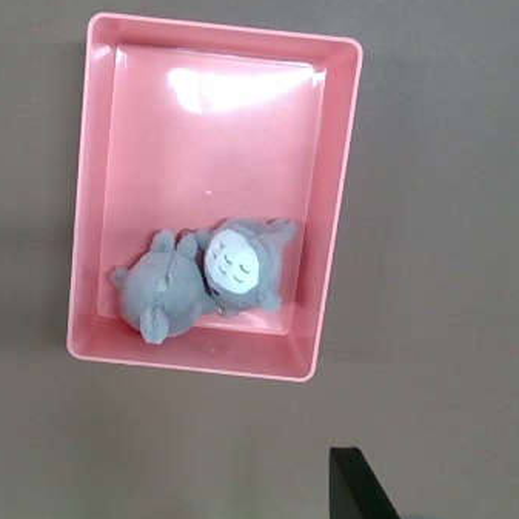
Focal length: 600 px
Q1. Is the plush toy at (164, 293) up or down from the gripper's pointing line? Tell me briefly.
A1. You'd move down.

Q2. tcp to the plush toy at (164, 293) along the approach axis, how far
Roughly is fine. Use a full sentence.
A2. Projected onto the approach axis, the distance from the fingertips to the plush toy at (164, 293) comes to 43cm.

